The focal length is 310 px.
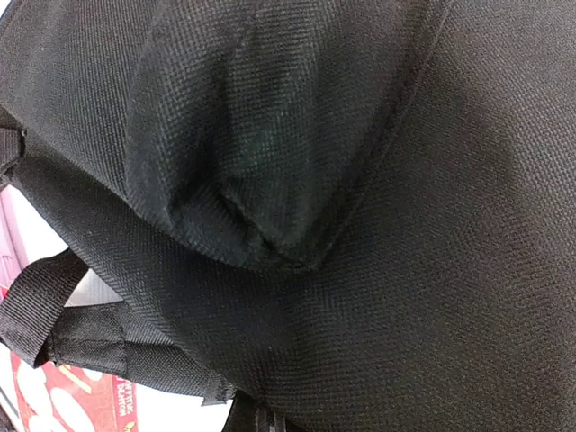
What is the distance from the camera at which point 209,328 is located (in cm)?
7.7

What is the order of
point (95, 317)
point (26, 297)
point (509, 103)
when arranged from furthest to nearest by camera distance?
point (95, 317) → point (26, 297) → point (509, 103)

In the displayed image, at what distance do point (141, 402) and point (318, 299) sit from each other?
0.405 feet

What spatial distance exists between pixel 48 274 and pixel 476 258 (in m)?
0.15

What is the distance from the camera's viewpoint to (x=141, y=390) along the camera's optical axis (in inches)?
5.11

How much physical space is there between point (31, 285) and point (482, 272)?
159mm

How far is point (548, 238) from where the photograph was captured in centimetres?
5.7

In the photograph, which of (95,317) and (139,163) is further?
(95,317)

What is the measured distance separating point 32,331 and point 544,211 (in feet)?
0.60

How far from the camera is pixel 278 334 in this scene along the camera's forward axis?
0.08 m

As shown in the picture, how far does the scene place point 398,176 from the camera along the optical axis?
0.07 m

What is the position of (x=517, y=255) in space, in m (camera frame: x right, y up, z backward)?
(0.058, -0.009, -0.061)

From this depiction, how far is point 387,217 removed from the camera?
0.07 m

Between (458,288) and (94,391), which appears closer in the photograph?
(458,288)

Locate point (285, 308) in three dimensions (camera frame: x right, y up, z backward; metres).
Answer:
(0.001, -0.024, -0.079)

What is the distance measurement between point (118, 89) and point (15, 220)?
0.865 ft

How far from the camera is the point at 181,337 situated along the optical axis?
7.7cm

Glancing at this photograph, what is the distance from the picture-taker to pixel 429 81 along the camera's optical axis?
0.235 ft

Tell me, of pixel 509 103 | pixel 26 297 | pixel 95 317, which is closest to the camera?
pixel 509 103

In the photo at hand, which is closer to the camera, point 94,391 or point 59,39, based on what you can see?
point 59,39

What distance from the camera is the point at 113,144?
69mm

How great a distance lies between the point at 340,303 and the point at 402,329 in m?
0.02

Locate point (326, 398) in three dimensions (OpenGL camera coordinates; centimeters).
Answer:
(1.1, -4.3, -6.5)
